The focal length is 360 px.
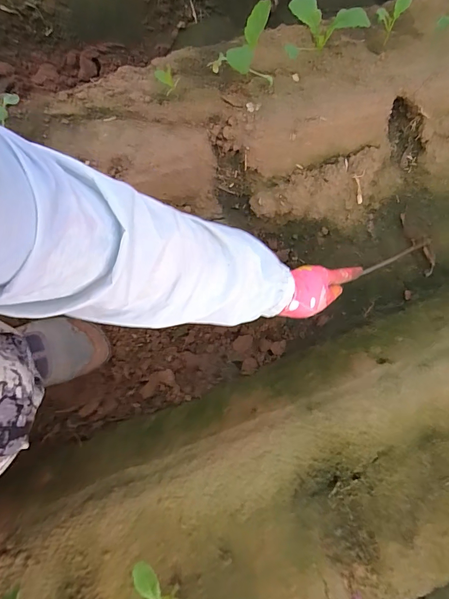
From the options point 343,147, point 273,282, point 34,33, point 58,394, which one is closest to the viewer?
point 273,282

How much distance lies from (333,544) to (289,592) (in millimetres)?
67

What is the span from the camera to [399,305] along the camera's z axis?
1.986ft

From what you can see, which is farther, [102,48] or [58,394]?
[102,48]

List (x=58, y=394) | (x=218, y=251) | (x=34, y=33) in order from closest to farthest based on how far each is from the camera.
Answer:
(x=218, y=251)
(x=58, y=394)
(x=34, y=33)

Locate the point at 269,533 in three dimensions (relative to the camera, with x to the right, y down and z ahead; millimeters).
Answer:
(56, 263, 458)

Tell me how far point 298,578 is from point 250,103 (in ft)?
2.049

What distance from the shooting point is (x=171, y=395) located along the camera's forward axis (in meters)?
0.576

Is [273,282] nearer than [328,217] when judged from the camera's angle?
Yes

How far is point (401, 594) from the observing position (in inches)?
17.18

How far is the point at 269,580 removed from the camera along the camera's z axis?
45.0 centimetres

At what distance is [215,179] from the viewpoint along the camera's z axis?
21.96 inches

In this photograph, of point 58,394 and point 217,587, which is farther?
point 58,394

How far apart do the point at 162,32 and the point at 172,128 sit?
355mm

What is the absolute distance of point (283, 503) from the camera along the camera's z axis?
18.15 inches

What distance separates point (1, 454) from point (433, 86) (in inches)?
27.69

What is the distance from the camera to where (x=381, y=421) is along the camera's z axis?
461mm

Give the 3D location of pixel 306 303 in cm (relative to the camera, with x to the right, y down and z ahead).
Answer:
(11.3, 0.2, 48.7)

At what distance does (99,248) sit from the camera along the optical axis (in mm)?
258

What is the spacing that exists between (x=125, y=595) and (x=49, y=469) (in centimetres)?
18.0

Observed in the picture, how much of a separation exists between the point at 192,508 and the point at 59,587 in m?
0.154

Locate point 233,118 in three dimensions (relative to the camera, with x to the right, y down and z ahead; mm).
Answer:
(16, -285, 536)

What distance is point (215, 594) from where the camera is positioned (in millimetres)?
453
